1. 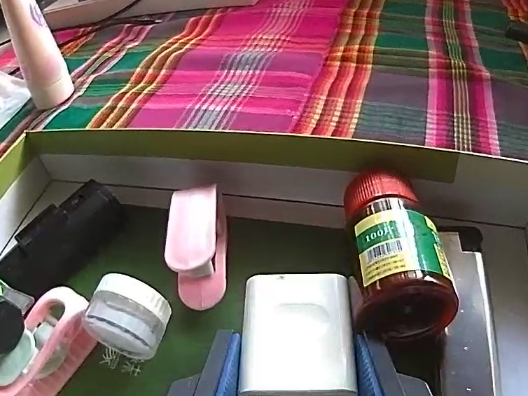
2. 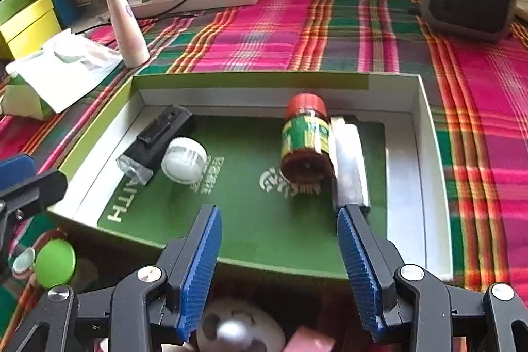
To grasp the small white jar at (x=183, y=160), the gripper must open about 29 millimetres.
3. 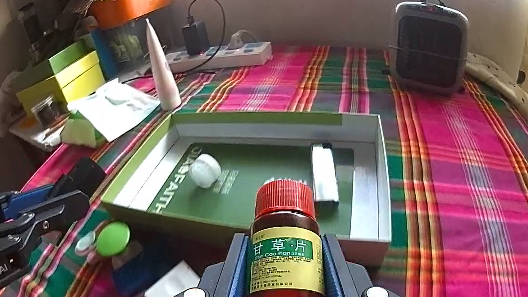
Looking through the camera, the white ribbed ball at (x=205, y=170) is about 248 millimetres away.
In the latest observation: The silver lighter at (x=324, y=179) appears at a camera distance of 239 millimetres.
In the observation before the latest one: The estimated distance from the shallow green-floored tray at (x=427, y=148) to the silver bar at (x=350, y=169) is 50 millimetres.
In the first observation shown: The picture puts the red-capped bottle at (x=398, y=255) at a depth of 120 millimetres.
